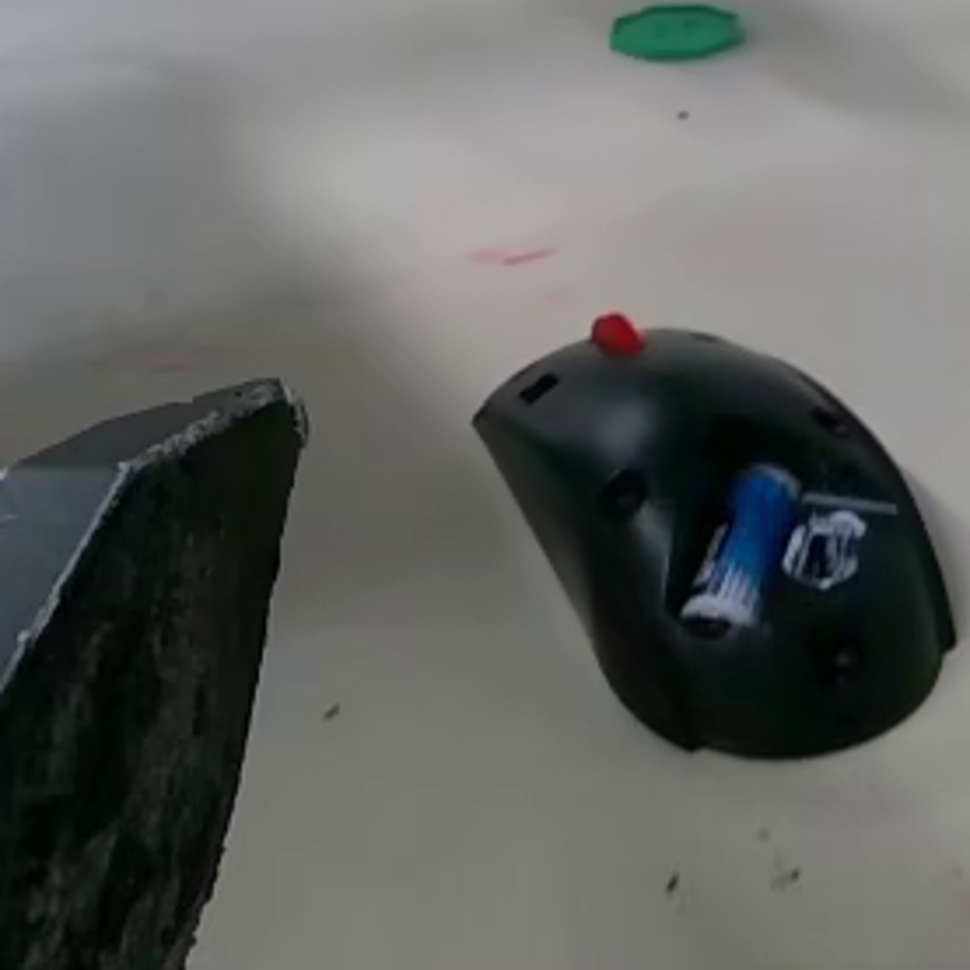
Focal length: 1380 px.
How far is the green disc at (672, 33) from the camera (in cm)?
47.7
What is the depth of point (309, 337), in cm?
32.7
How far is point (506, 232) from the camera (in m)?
0.362
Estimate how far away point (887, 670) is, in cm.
21.1
